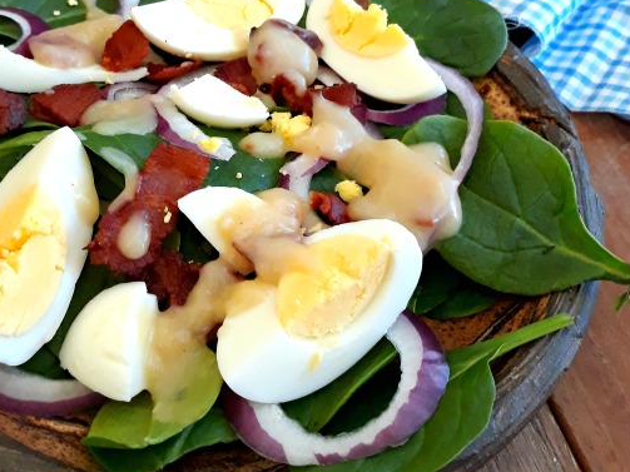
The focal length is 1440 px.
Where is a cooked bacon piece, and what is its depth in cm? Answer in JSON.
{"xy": [150, 204], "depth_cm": 30.7}
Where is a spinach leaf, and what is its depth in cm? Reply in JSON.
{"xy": [441, 425], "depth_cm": 27.9}
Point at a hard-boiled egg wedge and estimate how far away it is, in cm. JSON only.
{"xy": [24, 253], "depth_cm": 29.8}
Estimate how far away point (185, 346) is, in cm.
29.3
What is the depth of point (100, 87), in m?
0.34
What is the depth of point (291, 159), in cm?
32.8
